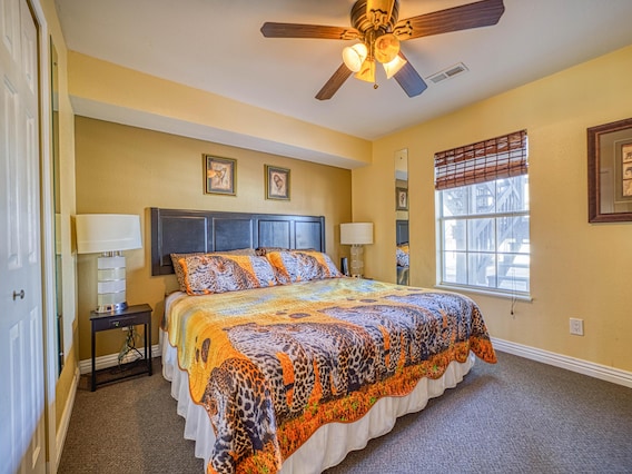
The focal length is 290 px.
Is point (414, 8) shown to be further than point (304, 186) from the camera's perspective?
No

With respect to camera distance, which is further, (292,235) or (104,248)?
(292,235)

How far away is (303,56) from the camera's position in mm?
2249

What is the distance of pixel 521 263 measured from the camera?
2780mm

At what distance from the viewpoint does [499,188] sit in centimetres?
295

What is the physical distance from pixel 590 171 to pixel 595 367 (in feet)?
5.31

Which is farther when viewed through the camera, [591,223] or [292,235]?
[292,235]

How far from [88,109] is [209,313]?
2037 millimetres

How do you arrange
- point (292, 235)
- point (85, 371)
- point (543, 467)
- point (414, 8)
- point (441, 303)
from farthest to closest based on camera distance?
point (292, 235) > point (85, 371) > point (441, 303) > point (414, 8) > point (543, 467)

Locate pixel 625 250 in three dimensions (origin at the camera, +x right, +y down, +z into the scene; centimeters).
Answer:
(242, 11, 214)

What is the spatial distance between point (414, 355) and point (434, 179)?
231cm

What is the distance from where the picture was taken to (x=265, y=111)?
3192 millimetres

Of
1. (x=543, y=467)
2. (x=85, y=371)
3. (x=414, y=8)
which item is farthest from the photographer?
(x=85, y=371)

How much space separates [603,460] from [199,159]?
389 cm

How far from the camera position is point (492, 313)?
2967mm

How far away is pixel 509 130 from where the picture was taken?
2782 mm

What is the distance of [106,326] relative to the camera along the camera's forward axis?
234cm

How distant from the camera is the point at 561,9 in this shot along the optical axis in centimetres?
173

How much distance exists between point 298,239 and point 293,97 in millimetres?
1759

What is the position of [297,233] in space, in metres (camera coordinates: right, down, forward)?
(-0.24, -0.05, 3.93)

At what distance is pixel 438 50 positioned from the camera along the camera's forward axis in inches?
83.7

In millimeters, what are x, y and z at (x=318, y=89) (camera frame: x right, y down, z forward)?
(35, -1417, 2785)

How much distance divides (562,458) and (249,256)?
9.02 ft
